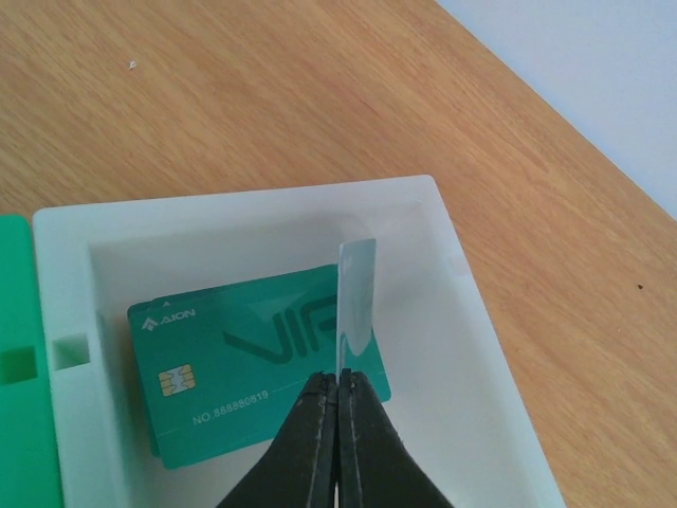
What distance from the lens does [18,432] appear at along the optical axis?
0.267 feet

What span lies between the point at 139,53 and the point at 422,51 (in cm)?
19.3

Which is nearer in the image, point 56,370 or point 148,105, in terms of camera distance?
point 56,370

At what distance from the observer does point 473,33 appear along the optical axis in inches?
13.26

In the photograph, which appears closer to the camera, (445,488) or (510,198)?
(445,488)

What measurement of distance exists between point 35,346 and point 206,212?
0.163 feet

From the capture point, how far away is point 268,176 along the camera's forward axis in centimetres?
21.4

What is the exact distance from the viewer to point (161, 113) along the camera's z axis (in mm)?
205

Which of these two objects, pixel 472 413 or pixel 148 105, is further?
pixel 148 105

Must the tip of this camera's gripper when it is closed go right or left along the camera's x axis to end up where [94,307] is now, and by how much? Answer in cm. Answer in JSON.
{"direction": "left", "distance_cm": 5.6}

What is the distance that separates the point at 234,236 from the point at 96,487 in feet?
0.223

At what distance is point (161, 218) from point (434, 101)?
0.232 m

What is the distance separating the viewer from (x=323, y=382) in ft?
0.288

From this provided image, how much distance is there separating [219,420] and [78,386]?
66 millimetres

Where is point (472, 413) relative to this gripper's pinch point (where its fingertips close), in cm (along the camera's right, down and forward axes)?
(4.5, 2.0, 4.2)

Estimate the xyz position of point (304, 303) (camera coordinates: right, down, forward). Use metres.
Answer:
(-0.013, 0.021, 0.169)

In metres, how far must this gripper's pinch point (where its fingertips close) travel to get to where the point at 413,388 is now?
0.077

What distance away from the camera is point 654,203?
0.340 meters

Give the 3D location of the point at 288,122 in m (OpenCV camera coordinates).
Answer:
(-0.026, -0.072, 0.232)

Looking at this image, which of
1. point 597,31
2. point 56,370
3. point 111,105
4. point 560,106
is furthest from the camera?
point 560,106

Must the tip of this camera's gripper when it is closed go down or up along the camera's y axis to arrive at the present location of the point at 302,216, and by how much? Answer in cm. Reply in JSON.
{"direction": "up", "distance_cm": 4.4}

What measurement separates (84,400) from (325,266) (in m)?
0.106

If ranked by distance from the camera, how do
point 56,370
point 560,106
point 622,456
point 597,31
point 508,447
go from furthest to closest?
point 560,106 > point 597,31 > point 622,456 > point 508,447 > point 56,370

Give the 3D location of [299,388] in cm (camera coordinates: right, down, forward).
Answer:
(-1.3, 5.2, 15.7)

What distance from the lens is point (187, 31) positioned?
0.755 feet

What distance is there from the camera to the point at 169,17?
0.229m

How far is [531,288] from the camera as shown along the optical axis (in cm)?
25.4
